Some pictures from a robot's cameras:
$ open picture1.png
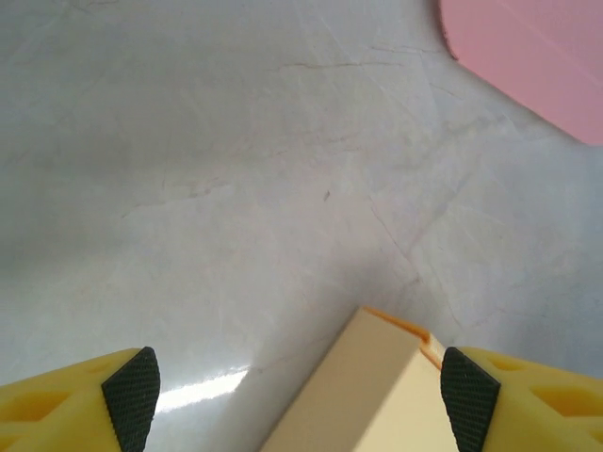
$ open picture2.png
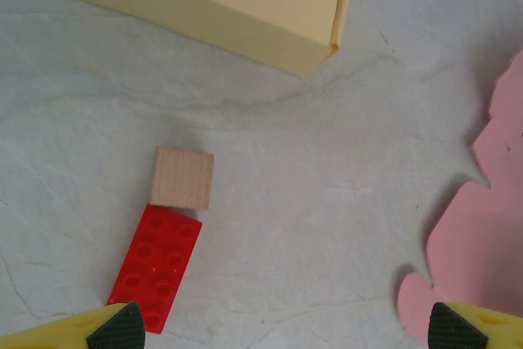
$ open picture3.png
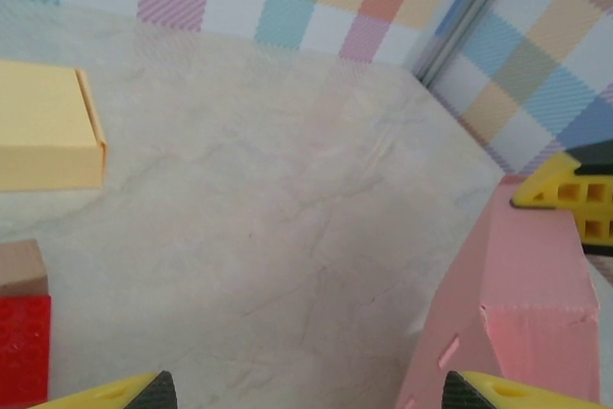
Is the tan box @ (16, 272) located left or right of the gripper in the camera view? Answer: left
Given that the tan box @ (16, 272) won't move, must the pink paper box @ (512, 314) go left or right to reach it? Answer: left
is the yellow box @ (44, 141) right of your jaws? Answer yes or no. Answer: No.
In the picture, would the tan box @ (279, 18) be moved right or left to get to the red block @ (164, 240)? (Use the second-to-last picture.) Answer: left
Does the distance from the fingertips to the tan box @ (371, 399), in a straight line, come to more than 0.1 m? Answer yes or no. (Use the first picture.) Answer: No.
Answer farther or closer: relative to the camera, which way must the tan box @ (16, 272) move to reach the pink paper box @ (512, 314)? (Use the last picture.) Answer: closer
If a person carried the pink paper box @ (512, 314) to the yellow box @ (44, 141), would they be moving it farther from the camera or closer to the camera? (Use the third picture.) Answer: farther
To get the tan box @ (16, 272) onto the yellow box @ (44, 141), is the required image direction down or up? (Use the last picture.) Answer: up
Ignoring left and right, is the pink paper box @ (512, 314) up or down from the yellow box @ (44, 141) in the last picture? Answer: down
